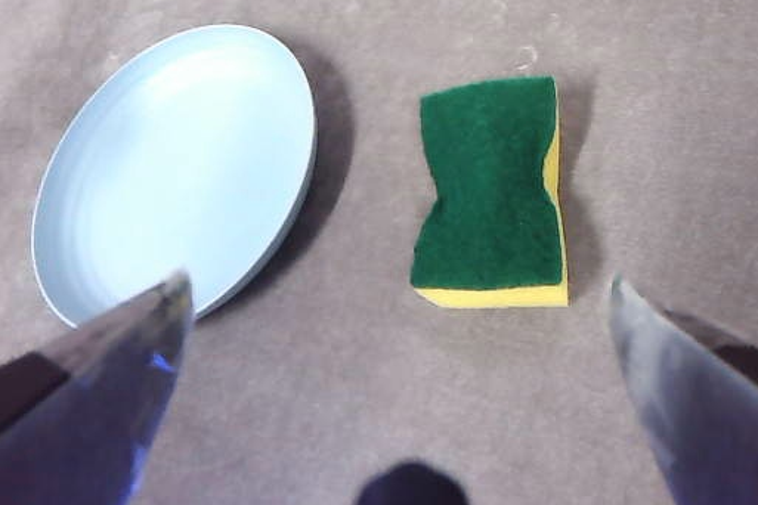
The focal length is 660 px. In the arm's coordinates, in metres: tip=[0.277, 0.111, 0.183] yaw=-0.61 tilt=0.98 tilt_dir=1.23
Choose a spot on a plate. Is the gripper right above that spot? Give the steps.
Plate: pixel (176, 167)
Spot straight below the gripper: (552, 440)
Error right in the image: about -0.215 m
Error up in the image: about 0.170 m
Image right, in the arm's axes = (cos(yaw), sin(yaw)) = (cos(-0.61), sin(-0.61)) = (0.820, -0.573)
Image up, in the arm's axes = (-sin(yaw), cos(yaw)) = (0.573, 0.820)
Move = error right * image right + error up * image up = -0.215 * (0.820, -0.573) + 0.170 * (0.573, 0.820) = (-0.079, 0.263) m
Target = tip + move = (0.277, 0.111) + (-0.079, 0.263) = (0.198, 0.374) m
Distance to move = sqrt((-0.079)^2 + 0.263^2) = 0.275 m
Lined up (within 0.02 m)? 0.275 >= 0.02, so no
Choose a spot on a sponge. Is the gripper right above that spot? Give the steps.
Sponge: pixel (492, 189)
Spot straight below the gripper: (552, 440)
Error right in the image: about -0.009 m
Error up in the image: about 0.099 m
Image right, in the arm's axes = (cos(yaw), sin(yaw)) = (cos(-0.61), sin(-0.61)) = (0.820, -0.573)
Image up, in the arm's axes = (-sin(yaw), cos(yaw)) = (0.573, 0.820)
Move = error right * image right + error up * image up = -0.009 * (0.820, -0.573) + 0.099 * (0.573, 0.820) = (0.049, 0.086) m
Target = tip + move = (0.277, 0.111) + (0.049, 0.086) = (0.326, 0.197) m
Distance to move = sqrt(0.049^2 + 0.086^2) = 0.099 m
Lined up (within 0.02 m)? 0.099 >= 0.02, so no
